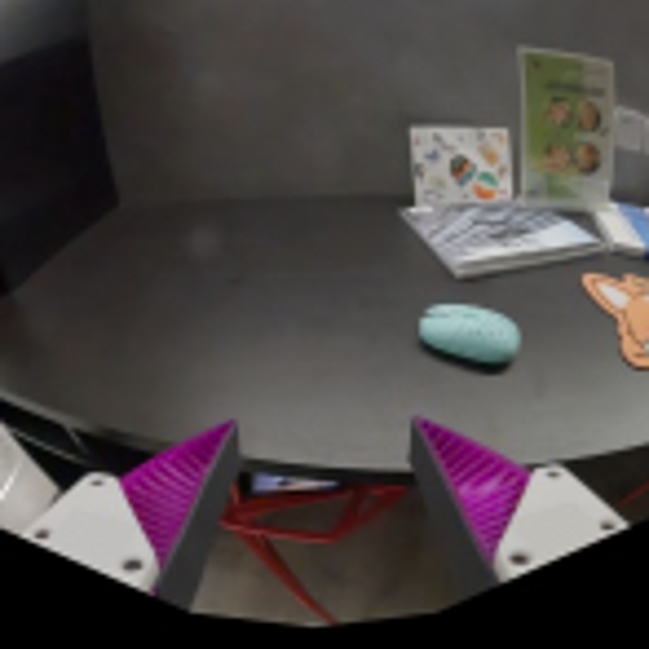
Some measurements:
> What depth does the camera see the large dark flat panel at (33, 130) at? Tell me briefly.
Maybe 520 millimeters.
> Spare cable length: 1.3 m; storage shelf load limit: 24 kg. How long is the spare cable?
The spare cable is 1.3 m long.
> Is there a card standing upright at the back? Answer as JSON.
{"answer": "yes"}
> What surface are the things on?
A dark, smooth tabletop.
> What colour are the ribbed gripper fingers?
The ribbed gripper fingers are purple.
